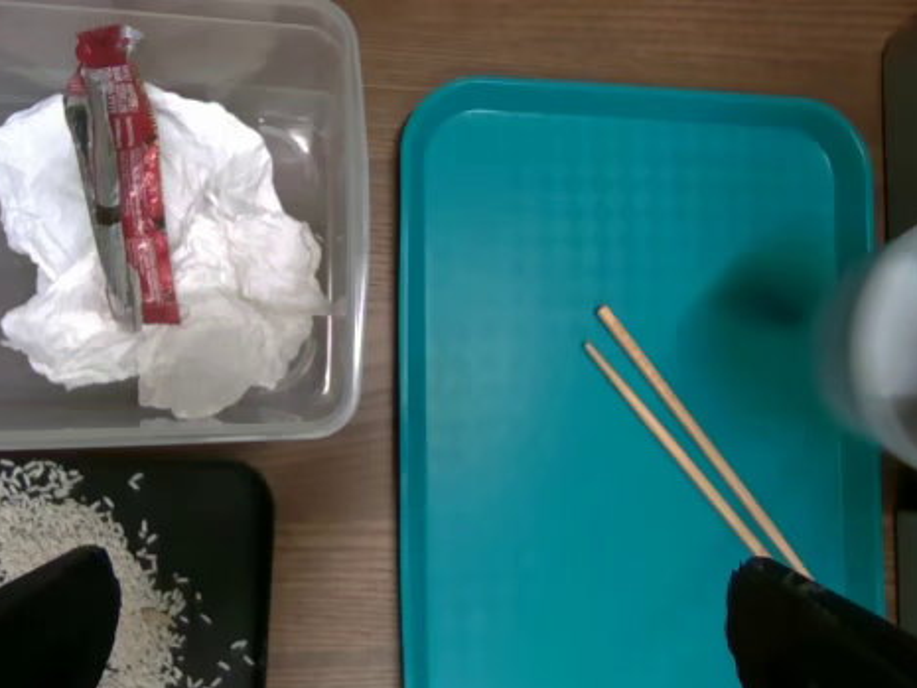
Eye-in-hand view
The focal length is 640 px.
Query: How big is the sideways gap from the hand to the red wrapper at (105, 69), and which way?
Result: 125 millimeters to the left
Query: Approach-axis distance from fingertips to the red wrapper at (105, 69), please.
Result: 201 millimeters
